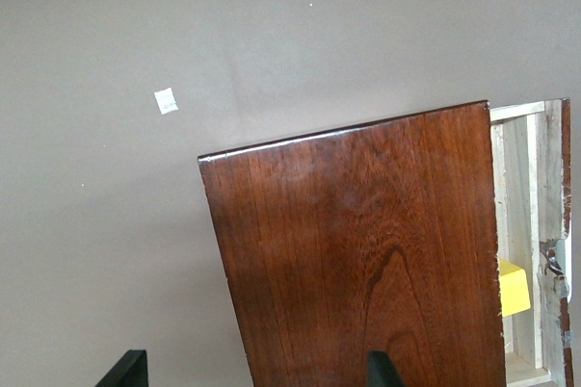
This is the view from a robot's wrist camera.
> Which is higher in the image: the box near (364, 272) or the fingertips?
The box near (364, 272)
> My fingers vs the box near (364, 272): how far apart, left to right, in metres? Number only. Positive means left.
-0.087
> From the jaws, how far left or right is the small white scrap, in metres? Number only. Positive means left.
0.145
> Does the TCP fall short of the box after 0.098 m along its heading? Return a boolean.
True
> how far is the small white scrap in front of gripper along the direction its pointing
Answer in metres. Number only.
0.353
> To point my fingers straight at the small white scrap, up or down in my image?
up
